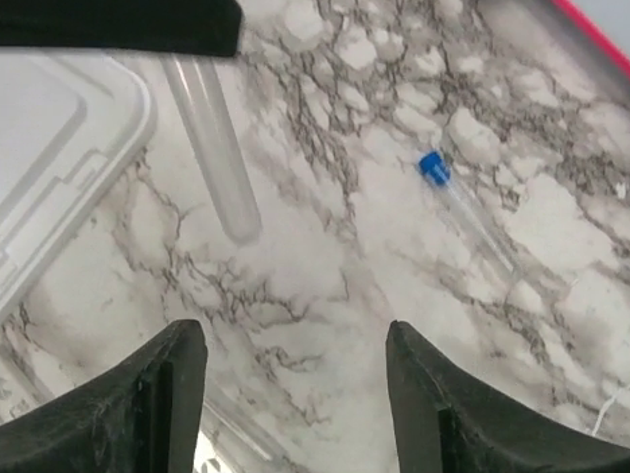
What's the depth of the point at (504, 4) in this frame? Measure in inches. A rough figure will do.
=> 14 inches
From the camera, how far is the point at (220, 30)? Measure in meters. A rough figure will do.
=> 0.13 meters
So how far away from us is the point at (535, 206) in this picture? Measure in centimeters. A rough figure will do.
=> 32 centimeters
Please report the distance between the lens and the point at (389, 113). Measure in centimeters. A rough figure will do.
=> 35 centimeters
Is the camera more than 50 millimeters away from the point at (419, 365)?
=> yes
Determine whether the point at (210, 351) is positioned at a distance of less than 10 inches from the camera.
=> no
